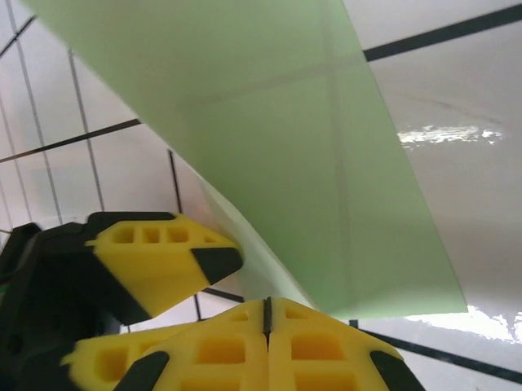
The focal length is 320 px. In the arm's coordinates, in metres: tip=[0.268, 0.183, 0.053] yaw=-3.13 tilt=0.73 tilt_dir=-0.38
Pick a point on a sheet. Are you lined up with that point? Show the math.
Sheet: at (310, 187)
Spot straight below the gripper: (337, 268)
Error right in the picture: about -0.012 m
Error up in the picture: about 0.031 m
Picture right, in the arm's axes = (cos(yaw), sin(yaw)) = (cos(-3.13), sin(-3.13)) = (-1.000, -0.012)
Picture up, in the arm's axes = (-sin(yaw), cos(yaw)) = (0.012, -1.000)
Move = error right * picture right + error up * picture up = -0.012 * (-1.000, -0.012) + 0.031 * (0.012, -1.000) = (0.012, -0.031) m
New position = tip + move = (0.268, 0.183) + (0.012, -0.031) = (0.280, 0.152) m
Distance to move = sqrt(0.012^2 + (-0.031)^2) = 0.033 m
Lined up (within 0.02 m)? 0.033 >= 0.02, so no
